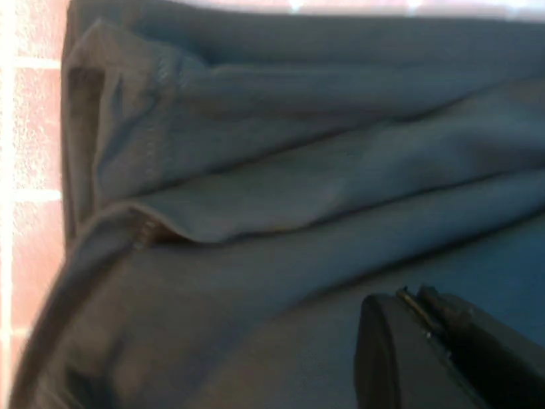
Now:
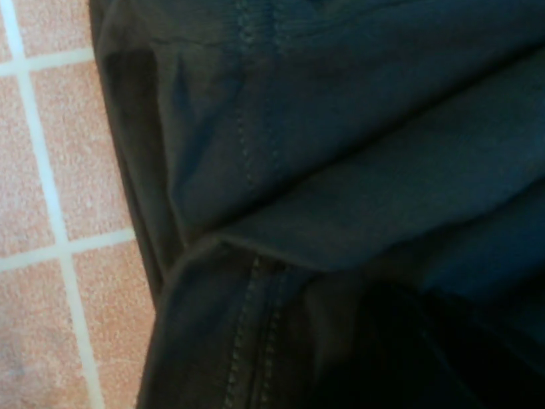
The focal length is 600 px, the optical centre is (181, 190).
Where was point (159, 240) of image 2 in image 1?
[78, 198]
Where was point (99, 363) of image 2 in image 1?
[12, 282]
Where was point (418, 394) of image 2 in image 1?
on the gripper
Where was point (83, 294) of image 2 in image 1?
[13, 229]
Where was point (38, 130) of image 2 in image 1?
[10, 107]
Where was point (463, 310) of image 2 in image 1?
on the gripper
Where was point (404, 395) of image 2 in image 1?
on the gripper
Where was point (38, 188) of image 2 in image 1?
out of view
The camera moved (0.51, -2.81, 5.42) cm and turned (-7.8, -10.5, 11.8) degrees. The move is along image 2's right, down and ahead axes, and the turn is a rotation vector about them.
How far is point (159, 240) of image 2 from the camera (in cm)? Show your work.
In image 1: (78, 198)
Lens distortion: small
With the camera's turn undone = (78, 198) rotated by (7.8, 10.5, -11.8) degrees = (183, 126)
Disparity in y = 126 - 240 = -114 px
Pixels from centre = 126 - 190 = -64 px
Depth = (focal length × move down - pixels from centre × move ahead) / disparity = (600 × (-2.81) - (-64) × 5.42) / (-114) = (-1686 - (-346.88)) / (-114) = -1339.12 / (-114) = 11.7 cm
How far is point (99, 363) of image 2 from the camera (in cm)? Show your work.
In image 1: (12, 282)
Lens distortion: small
With the camera's turn undone = (12, 282) rotated by (7.8, 10.5, -11.8) degrees = (140, 218)
Disparity in y = 218 - 363 = -145 px
Pixels from centre = 218 - 190 = 28 px
Depth = (focal length × move down - pixels from centre × move ahead) / disparity = (600 × (-2.81) - 28 × 5.42) / (-145) = (-1686 - 151.76) / (-145) = -1837.76 / (-145) = 12.7 cm
